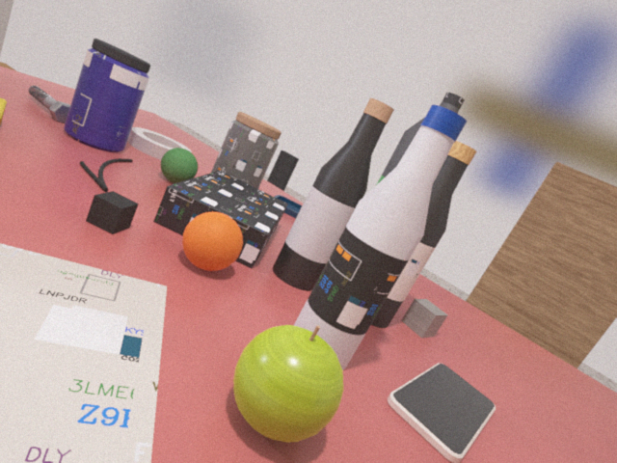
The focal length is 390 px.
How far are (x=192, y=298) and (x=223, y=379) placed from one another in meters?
0.095

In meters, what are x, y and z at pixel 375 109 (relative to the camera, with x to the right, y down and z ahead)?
(0.073, -0.132, 0.420)

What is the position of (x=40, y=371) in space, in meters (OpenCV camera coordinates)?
(-0.142, 0.075, 0.206)

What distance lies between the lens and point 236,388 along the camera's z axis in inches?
8.93

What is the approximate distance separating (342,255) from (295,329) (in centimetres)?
9.2

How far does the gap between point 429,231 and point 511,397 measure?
22.5 centimetres

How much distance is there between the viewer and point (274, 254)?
532 mm

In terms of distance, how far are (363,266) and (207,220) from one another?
0.161m

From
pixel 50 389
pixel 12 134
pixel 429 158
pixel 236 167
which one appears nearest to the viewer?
pixel 50 389

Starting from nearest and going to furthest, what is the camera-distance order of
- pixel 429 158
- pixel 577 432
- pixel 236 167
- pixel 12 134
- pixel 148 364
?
pixel 148 364 → pixel 429 158 → pixel 577 432 → pixel 12 134 → pixel 236 167

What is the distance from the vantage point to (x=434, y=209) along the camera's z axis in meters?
0.430

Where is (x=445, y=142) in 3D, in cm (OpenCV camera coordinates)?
(10.4, -6.8, 29.4)

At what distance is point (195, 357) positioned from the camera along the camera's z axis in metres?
0.271

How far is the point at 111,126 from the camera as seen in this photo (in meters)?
0.586

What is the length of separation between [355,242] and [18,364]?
22.5 cm

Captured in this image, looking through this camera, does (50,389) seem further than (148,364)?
No

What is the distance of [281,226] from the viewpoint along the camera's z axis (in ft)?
2.211

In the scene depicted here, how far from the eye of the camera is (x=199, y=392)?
0.799ft

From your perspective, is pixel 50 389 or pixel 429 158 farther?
pixel 429 158

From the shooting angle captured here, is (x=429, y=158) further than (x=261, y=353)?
Yes

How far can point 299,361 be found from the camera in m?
0.218

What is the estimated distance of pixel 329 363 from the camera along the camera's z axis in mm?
227

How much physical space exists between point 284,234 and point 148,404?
43.3cm
